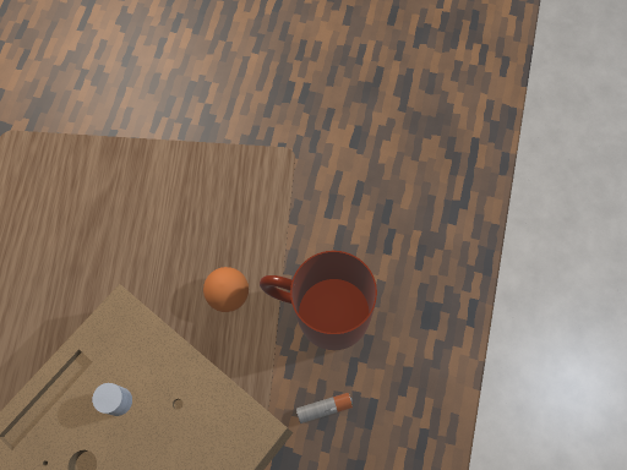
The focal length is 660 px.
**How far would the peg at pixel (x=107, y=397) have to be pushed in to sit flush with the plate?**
28 mm

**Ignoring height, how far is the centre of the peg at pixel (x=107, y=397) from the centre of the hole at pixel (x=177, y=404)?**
49 mm

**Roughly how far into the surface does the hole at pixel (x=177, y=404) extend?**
6 mm

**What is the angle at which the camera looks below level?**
70 deg

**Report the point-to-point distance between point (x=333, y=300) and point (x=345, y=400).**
95 mm

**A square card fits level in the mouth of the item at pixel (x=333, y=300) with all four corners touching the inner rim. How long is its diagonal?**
70 mm

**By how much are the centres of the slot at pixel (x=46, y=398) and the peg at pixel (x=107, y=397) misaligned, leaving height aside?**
61 mm

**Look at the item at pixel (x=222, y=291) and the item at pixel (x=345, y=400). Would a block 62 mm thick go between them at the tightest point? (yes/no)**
yes

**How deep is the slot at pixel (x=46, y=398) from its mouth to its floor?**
9 mm

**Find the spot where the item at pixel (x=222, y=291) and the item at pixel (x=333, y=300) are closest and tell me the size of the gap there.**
18 mm

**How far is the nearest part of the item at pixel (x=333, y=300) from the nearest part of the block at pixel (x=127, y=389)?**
73 mm

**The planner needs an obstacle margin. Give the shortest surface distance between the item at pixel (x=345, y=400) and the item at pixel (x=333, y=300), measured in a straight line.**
40 mm

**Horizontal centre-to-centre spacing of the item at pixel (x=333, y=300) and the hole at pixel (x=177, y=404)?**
157 mm

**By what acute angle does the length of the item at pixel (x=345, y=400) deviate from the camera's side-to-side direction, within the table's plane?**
16 deg

